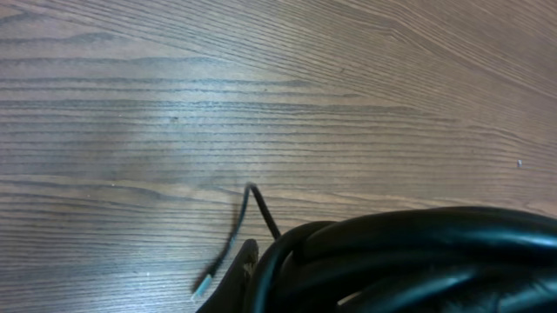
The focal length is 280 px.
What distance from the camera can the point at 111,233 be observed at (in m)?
0.240

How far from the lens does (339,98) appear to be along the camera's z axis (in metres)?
0.327

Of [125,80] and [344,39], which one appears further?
[344,39]

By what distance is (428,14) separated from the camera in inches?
14.83

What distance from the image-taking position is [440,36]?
39.0 centimetres

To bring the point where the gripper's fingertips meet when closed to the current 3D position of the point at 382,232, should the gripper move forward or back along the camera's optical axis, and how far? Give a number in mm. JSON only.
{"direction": "back", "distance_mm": 26}

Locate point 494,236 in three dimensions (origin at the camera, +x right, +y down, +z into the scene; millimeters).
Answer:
(49, 18, 63)

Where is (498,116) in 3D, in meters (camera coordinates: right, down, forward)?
(0.365, -0.067, 0.467)

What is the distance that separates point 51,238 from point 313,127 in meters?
0.257

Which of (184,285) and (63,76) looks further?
(184,285)

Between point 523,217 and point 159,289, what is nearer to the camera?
point 523,217

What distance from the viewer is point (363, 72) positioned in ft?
1.111

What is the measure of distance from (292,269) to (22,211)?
0.243m

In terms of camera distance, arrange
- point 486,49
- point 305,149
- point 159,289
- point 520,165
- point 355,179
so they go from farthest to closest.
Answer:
point 520,165
point 486,49
point 355,179
point 305,149
point 159,289

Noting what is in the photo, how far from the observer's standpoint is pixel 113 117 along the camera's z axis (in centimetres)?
23.3

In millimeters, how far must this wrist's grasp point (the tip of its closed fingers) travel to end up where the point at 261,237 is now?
213

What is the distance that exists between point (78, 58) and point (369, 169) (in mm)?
317

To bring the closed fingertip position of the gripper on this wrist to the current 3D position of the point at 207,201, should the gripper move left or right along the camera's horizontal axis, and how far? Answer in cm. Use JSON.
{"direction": "left", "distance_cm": 6.8}

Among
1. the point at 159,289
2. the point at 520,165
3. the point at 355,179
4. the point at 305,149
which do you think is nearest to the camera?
the point at 159,289

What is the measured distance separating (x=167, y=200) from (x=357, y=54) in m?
0.263

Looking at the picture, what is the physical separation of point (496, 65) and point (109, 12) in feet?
1.766

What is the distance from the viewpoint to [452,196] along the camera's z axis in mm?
434

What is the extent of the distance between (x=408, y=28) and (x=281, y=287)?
39.1 cm

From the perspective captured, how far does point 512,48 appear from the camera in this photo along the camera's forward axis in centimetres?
46.6

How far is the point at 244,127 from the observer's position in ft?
0.924

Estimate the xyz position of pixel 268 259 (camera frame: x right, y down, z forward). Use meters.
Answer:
(-0.003, 0.028, 0.077)

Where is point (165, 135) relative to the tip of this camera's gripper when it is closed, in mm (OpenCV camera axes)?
(-100, -53, 156)
